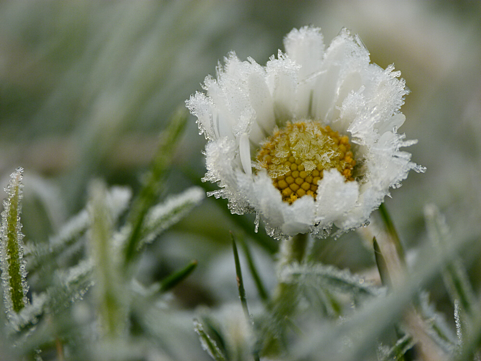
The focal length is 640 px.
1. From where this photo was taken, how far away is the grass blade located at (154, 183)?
roughly 54 millimeters
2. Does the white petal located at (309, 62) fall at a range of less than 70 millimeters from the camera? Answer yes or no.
yes
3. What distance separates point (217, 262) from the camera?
roughly 69 millimeters
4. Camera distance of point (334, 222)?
roughly 47 millimeters
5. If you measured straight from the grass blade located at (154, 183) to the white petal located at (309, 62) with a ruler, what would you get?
roughly 16 millimeters
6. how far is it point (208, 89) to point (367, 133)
roughly 13 millimeters
